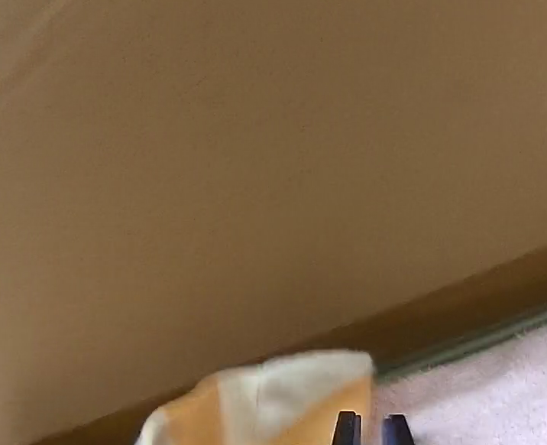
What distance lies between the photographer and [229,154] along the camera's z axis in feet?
0.71

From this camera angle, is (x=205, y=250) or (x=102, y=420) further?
(x=102, y=420)

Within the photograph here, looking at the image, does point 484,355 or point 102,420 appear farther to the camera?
point 102,420

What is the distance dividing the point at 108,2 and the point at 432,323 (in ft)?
0.63

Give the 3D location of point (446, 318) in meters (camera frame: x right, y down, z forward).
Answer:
(0.078, 0.043, 0.247)

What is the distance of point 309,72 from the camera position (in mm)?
193

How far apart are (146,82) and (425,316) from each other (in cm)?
15.5

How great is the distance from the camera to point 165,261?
0.25m

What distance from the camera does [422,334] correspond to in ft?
0.83

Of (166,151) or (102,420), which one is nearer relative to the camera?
(166,151)

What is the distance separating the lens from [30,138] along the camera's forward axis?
22.7 cm

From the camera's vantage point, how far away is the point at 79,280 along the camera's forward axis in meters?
0.27

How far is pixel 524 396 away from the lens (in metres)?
0.18

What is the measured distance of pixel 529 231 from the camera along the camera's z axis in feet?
0.70

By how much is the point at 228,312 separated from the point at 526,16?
7.11 inches

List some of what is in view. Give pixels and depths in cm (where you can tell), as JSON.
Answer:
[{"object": "box", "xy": [289, 94], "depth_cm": 19.9}, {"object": "cloth", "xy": [244, 409]}]

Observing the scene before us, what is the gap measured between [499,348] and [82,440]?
0.28 metres

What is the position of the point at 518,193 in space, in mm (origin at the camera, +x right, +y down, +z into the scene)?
(93, -13, 205)
